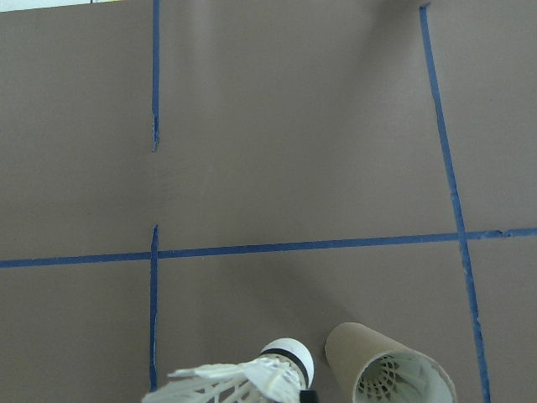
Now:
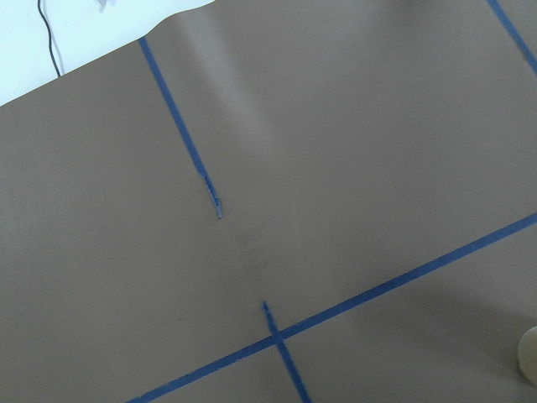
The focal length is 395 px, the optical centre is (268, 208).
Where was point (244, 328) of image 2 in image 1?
[133, 239]
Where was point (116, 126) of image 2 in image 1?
[108, 55]
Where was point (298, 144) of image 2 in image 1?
[234, 118]
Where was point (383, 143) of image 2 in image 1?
[297, 142]
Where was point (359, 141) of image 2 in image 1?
[280, 133]
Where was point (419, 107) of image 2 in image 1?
[336, 124]
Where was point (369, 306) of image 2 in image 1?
[232, 259]
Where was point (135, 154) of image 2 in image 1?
[112, 81]
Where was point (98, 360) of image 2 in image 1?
[16, 221]
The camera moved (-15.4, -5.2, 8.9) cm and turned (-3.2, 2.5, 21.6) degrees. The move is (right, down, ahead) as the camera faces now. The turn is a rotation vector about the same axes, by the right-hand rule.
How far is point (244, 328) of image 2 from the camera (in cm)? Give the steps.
In image 1: (133, 239)
Lens distortion: small
Corrected for the turn = (133, 239) rotated by (3.2, -2.5, -21.6) degrees = (132, 269)
Disparity in x = 132 − 244 = -112 px
Pixels from centre = 132 − 268 = -136 px
Depth = (focal length × move right − pixels from centre × move ahead) ÷ disparity = (395 × (-15.4) − (-136) × 8.9) ÷ (-112) = (-6083 − (-1210.4)) ÷ (-112) = -4872.6 ÷ (-112) = 43.5 cm
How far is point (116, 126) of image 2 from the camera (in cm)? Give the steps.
In image 1: (108, 55)
Lens distortion: small
Corrected for the turn = (108, 55) rotated by (3.2, -2.5, -21.6) degrees = (33, 103)
Disparity in x = 33 − 116 = -83 px
Pixels from centre = 33 − 268 = -235 px
Depth = (focal length × move right − pixels from centre × move ahead) ÷ disparity = (395 × (-15.4) − (-235) × 8.9) ÷ (-83) = (-6083 − (-2091.5)) ÷ (-83) = -3991.5 ÷ (-83) = 48.1 cm
